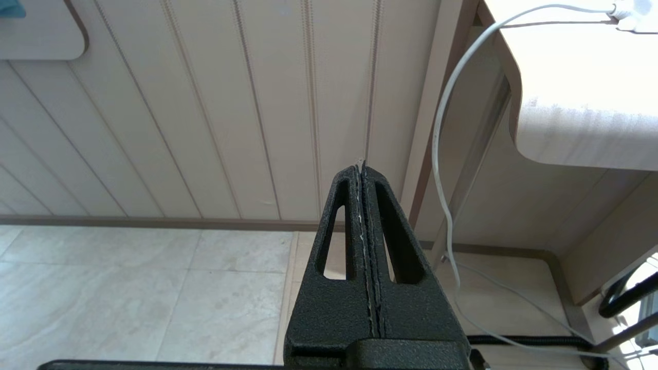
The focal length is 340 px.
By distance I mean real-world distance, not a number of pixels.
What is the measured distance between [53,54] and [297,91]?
17.62 inches

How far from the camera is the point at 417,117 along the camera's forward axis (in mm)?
684

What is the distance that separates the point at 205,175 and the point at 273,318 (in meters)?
0.392

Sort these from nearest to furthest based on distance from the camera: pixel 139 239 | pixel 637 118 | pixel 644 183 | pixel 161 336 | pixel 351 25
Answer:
pixel 637 118 → pixel 351 25 → pixel 644 183 → pixel 161 336 → pixel 139 239

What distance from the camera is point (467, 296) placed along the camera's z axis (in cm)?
86.3

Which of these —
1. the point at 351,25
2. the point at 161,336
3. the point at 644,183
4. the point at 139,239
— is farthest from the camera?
the point at 139,239

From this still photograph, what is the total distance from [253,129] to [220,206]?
300 millimetres

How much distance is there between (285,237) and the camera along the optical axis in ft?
3.172

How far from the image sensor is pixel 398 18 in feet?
1.778

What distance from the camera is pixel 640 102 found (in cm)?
24.3

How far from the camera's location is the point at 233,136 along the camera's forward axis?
2.432 ft

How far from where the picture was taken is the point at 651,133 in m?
0.244

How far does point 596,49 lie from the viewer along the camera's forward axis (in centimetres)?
27.6

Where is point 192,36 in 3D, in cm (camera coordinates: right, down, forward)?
(-24.2, -27.4, 58.0)

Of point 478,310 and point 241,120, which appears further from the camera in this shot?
point 478,310

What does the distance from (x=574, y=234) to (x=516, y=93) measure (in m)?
0.772

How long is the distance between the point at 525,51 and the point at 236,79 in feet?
1.668

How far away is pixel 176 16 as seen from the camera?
1.826 ft

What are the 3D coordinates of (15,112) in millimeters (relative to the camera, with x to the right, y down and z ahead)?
(-685, -174, 718)

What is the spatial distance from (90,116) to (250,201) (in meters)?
0.407

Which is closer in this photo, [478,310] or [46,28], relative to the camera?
[46,28]

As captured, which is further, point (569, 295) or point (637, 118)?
point (569, 295)

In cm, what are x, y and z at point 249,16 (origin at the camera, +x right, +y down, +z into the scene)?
(-13.5, -29.3, 55.2)
